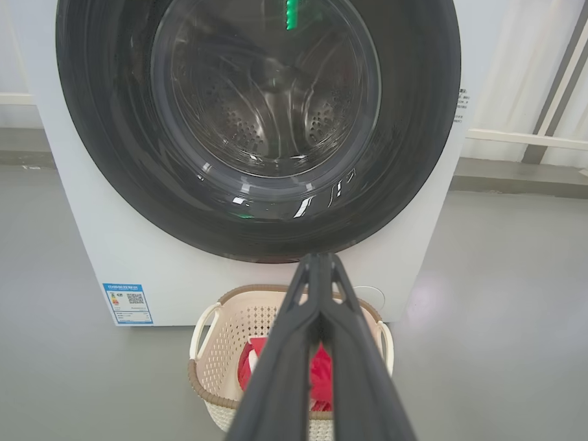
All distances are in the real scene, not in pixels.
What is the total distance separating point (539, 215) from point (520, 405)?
35.98 inches

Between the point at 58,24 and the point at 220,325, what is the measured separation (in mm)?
451

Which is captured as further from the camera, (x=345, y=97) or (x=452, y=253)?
(x=452, y=253)

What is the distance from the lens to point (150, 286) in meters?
0.577

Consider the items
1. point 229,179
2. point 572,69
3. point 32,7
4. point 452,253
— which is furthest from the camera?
point 572,69

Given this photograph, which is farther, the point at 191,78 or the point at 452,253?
the point at 452,253

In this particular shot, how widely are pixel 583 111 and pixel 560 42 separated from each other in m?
0.385

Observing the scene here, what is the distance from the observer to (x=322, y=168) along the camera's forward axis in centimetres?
50.2

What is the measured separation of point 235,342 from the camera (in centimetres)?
57.7

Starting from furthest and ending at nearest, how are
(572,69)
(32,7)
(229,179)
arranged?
(572,69) > (229,179) > (32,7)

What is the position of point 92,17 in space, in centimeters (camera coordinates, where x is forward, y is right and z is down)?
(33.0, -21.0, -21.1)

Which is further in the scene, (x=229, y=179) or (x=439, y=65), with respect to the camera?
(x=229, y=179)

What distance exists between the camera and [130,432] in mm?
486

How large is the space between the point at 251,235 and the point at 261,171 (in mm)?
104

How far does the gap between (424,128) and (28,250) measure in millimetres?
975

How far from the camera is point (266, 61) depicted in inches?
16.99

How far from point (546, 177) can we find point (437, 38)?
1468mm

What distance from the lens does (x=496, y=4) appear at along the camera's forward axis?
361 millimetres

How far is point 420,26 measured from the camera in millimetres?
341

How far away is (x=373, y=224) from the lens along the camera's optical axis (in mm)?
480

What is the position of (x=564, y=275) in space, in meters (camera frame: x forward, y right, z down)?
(0.845, 0.778, 0.161)

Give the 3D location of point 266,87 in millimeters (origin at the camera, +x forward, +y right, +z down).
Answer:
(453, -40, -191)

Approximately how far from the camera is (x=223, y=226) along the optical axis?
0.486 metres
